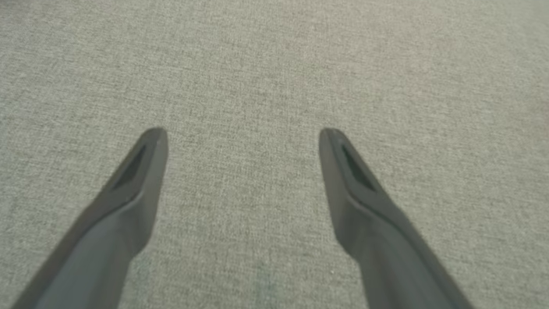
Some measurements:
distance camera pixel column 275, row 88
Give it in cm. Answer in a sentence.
Relative to the camera, pixel column 275, row 88 sits at a depth of 20.5 cm.
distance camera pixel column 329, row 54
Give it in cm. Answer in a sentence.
Relative to the camera, pixel column 329, row 54 sits at a depth of 23.3 cm.
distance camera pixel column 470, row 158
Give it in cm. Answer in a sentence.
Relative to the camera, pixel column 470, row 158 sits at a depth of 20.6 cm.
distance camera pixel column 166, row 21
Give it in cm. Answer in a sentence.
Relative to the camera, pixel column 166, row 21 sits at a depth of 21.9 cm.
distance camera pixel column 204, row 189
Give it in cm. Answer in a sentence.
Relative to the camera, pixel column 204, row 189 sits at a depth of 16.2 cm.
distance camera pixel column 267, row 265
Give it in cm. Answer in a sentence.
Relative to the camera, pixel column 267, row 265 sits at a depth of 15.3 cm.
